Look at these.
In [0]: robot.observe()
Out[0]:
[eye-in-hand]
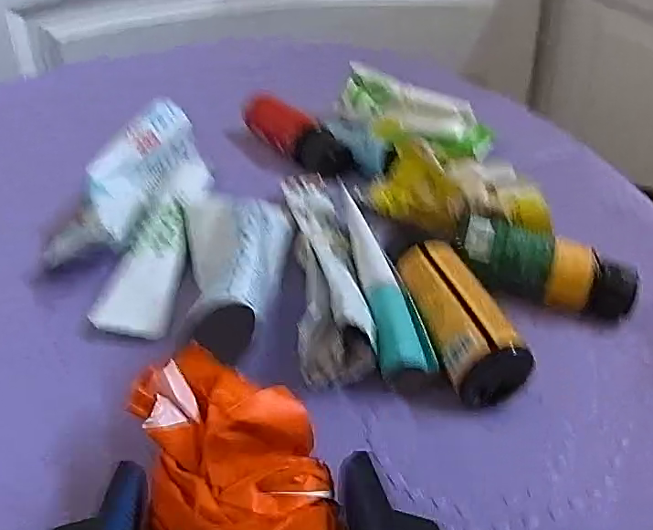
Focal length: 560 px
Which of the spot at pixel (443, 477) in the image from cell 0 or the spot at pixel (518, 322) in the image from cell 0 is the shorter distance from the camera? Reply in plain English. Closer: the spot at pixel (443, 477) in the image from cell 0
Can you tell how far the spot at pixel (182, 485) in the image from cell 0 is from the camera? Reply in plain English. Close to 3.7 inches.
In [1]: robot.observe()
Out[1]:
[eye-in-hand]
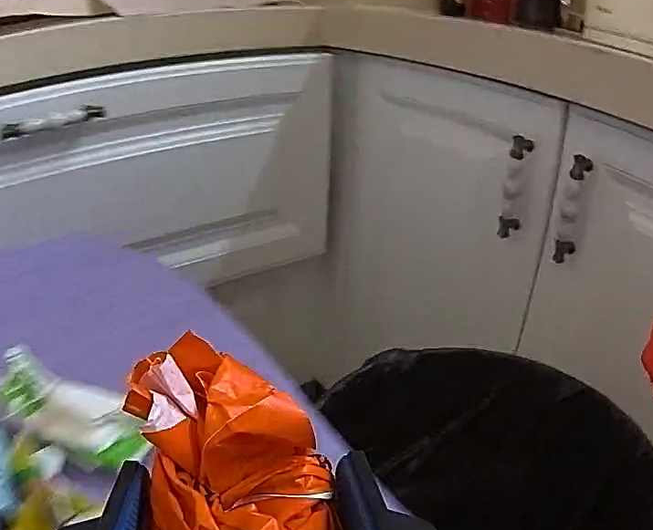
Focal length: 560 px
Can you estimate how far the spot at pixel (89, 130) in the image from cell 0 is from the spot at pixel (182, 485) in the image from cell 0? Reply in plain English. They're about 10.8 inches apart.
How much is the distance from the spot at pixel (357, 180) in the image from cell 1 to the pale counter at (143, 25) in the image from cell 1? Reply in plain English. 14.8 inches or so.
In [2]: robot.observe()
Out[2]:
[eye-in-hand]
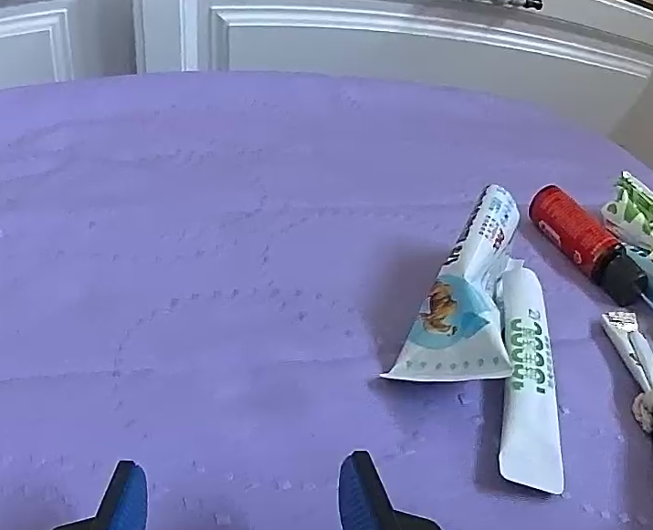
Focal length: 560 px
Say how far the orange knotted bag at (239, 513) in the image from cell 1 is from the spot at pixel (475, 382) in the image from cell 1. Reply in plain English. Around 15.1 inches.
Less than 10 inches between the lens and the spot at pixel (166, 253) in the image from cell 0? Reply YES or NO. YES
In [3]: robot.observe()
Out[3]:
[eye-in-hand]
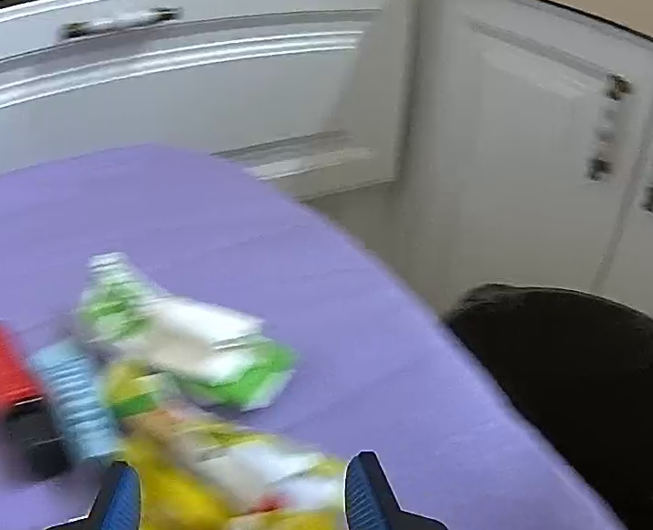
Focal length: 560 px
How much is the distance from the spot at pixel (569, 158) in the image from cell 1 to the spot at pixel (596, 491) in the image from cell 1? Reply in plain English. Around 12.8 inches, point to point.
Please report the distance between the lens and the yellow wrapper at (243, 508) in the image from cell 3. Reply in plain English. Roughly 5.7 inches from the viewpoint.
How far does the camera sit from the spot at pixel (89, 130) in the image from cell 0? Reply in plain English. I'd estimate 12.3 inches.
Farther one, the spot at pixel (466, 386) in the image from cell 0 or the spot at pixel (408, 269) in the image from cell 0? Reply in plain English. That's the spot at pixel (408, 269) in the image from cell 0.
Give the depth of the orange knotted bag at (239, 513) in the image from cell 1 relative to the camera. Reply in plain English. 3.5 inches or so.
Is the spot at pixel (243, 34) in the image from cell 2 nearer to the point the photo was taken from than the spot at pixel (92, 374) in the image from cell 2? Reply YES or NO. NO
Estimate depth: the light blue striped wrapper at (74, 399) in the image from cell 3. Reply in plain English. Estimated at 6.9 inches.
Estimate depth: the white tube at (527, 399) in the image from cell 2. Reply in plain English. Depth: 6.8 inches.
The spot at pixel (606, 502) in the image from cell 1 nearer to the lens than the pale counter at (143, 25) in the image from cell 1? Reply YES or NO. YES
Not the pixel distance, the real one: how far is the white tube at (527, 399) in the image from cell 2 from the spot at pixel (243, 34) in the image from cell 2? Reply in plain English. ~19.9 inches
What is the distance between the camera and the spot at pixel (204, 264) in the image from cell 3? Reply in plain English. 10.6 inches.
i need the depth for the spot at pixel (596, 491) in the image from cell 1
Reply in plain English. Roughly 15.0 inches.
